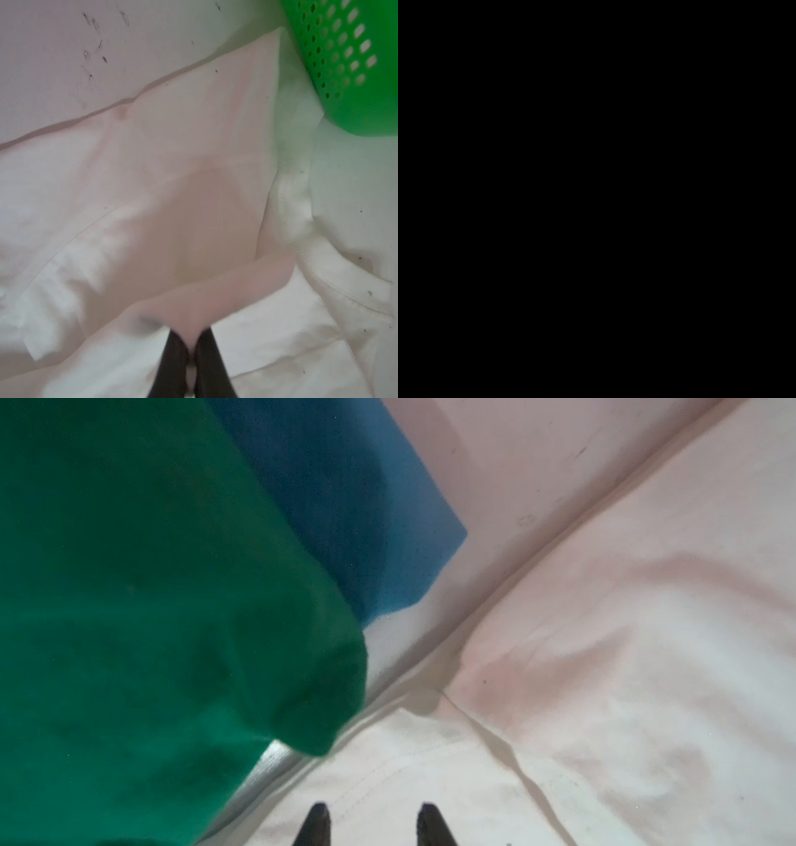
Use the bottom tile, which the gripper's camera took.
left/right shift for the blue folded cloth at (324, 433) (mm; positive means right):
-9
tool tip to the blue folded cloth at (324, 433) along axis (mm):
31
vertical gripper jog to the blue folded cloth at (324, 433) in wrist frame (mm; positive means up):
79
